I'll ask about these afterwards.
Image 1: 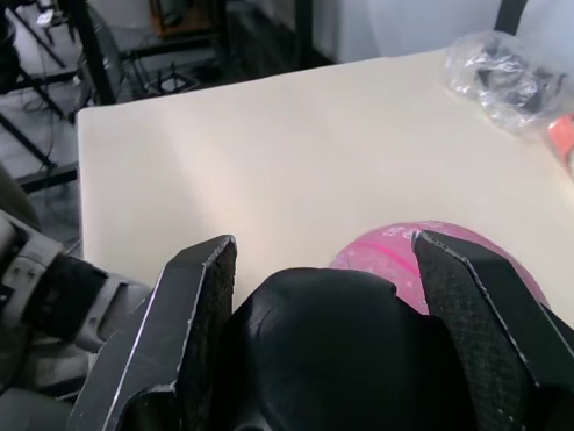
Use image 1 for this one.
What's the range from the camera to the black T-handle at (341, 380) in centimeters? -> 6.6 centimeters
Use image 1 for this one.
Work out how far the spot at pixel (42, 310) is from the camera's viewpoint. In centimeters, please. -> 31.3 centimeters
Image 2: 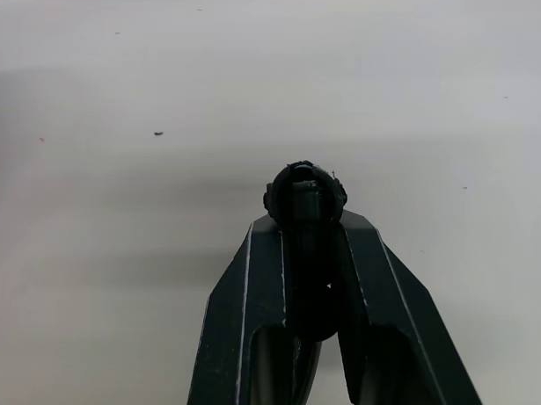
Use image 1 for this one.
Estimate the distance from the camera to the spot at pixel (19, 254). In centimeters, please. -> 31.5 centimeters
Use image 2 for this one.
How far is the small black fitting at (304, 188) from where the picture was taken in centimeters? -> 7.9 centimeters
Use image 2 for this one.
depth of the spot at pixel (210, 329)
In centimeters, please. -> 6.1 centimeters
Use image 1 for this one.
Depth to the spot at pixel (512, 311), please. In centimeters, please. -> 6.4 centimeters
